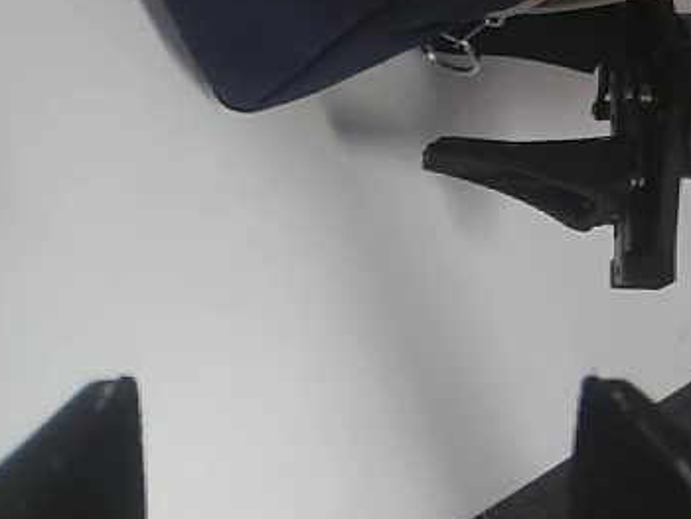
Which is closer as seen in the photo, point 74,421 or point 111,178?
point 74,421

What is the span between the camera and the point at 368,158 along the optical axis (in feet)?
1.423

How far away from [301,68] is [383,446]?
0.586ft

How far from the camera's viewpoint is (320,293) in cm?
42.5

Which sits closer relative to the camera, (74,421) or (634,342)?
(74,421)

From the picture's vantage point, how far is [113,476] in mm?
107

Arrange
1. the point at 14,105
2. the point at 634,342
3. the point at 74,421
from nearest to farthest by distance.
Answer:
1. the point at 74,421
2. the point at 14,105
3. the point at 634,342

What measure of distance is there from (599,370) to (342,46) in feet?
0.762

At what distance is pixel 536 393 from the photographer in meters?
0.467

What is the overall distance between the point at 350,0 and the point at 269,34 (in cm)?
4.6

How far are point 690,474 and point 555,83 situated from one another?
15.72 inches

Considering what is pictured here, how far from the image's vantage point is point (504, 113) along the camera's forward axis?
46.1cm

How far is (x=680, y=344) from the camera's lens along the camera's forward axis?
0.501 metres

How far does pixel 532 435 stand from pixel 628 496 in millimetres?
374

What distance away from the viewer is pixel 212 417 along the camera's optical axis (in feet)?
1.333

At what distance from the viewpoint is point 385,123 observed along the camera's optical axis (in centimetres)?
43.7

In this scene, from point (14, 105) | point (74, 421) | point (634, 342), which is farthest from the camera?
point (634, 342)

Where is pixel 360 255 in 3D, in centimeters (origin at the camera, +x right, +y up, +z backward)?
(0.7, 0.2, -43.3)

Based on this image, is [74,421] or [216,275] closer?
[74,421]

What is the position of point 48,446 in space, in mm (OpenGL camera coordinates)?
(-30, -19, -99)

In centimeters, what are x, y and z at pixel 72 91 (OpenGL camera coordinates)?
(-11.0, 6.7, -38.4)

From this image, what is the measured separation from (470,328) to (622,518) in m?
0.352

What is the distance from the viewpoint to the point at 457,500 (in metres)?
0.451
